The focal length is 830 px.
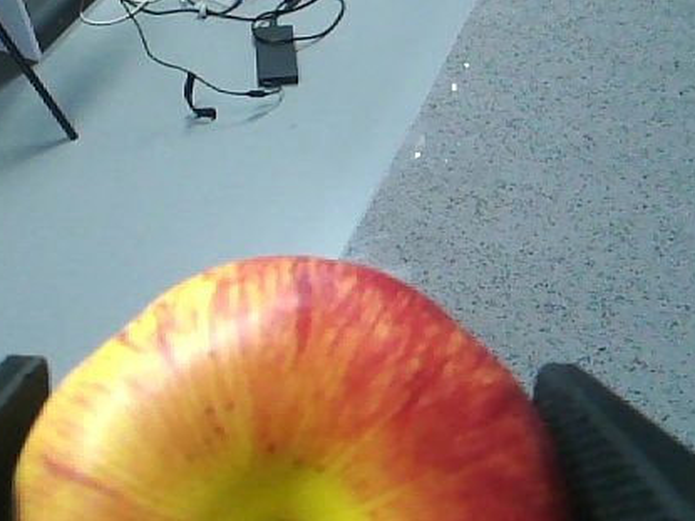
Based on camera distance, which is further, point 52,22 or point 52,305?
point 52,22

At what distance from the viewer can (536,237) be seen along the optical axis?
0.60 meters

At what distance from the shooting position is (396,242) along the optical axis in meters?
0.60

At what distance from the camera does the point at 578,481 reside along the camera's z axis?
100 millimetres

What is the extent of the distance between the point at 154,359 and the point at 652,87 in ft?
2.25

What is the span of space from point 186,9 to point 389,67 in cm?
58.7

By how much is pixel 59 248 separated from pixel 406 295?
5.541 ft

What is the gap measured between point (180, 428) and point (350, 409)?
0.064 ft

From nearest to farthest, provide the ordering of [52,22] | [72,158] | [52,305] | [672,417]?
[672,417]
[52,305]
[72,158]
[52,22]

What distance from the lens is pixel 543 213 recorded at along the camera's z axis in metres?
0.62

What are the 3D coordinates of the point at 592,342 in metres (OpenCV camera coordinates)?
(0.157, 0.052, 0.551)

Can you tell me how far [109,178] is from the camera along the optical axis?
1804mm

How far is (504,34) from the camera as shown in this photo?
752mm

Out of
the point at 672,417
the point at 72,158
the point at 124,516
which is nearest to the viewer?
the point at 124,516

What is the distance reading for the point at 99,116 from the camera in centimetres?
192.6

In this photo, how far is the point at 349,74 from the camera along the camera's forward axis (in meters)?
2.01

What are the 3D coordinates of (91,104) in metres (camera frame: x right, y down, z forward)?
(-0.618, -0.376, 1.950)

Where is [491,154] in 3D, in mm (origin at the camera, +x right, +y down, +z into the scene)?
(113, -84, 657)

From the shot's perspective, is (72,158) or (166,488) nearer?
(166,488)

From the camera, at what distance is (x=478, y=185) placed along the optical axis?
0.64m

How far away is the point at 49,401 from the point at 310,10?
2177mm

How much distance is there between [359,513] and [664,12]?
0.78 meters

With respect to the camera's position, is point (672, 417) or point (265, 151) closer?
point (672, 417)
